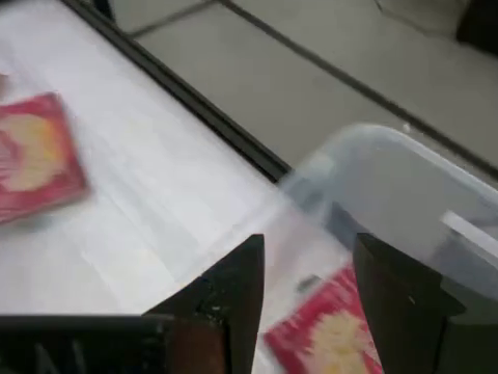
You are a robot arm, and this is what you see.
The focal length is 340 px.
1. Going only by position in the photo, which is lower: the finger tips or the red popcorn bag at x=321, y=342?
the red popcorn bag at x=321, y=342
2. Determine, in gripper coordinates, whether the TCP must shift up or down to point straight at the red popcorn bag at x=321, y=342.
down
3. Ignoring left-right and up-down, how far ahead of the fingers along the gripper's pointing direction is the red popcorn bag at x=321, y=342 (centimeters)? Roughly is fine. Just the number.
10
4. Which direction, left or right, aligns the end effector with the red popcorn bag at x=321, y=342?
right
